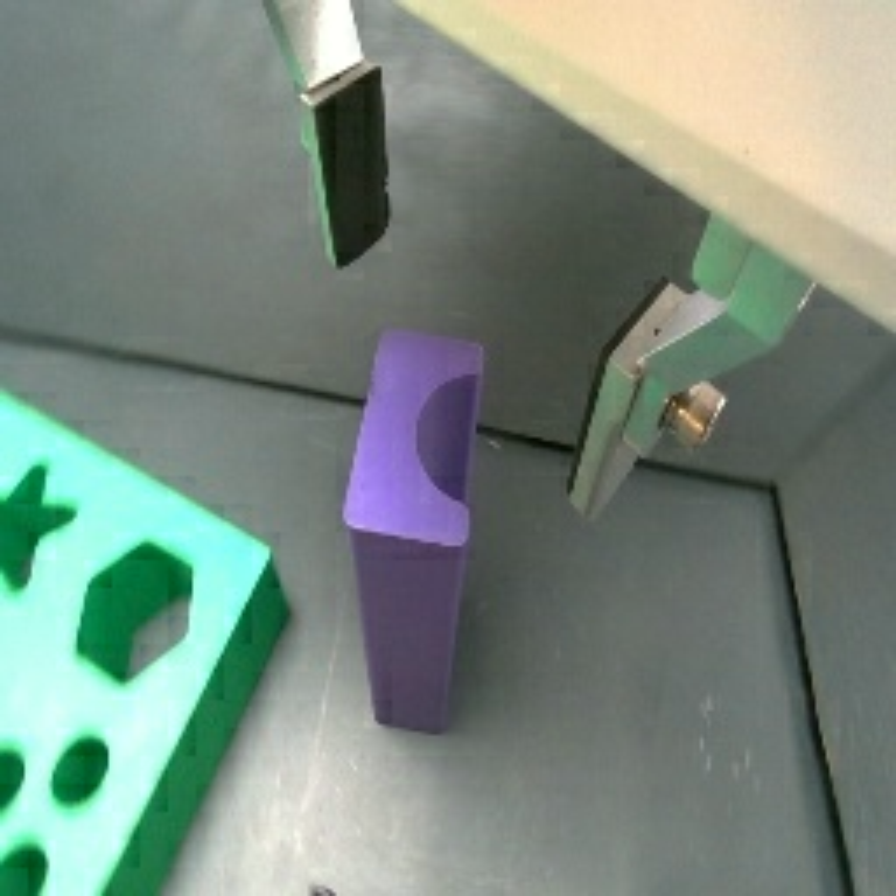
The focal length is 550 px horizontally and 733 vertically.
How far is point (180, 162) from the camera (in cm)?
34.2
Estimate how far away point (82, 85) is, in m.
0.34
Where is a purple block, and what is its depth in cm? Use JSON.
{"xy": [407, 516], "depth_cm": 15.4}
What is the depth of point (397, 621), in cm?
18.9
